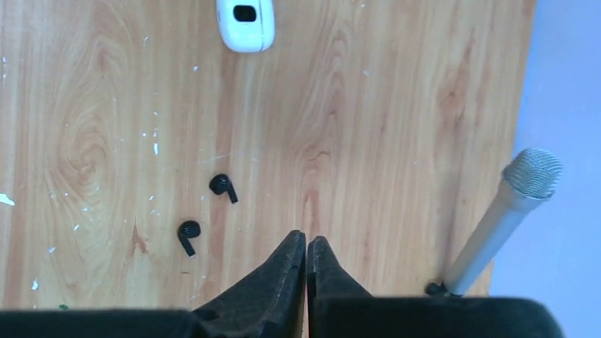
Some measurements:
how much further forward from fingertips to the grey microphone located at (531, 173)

16.2 cm

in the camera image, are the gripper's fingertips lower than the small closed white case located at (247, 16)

yes

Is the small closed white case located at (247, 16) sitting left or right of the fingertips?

left

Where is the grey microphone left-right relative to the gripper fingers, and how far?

19.4 cm to the right

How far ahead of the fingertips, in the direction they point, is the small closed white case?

22.0 cm

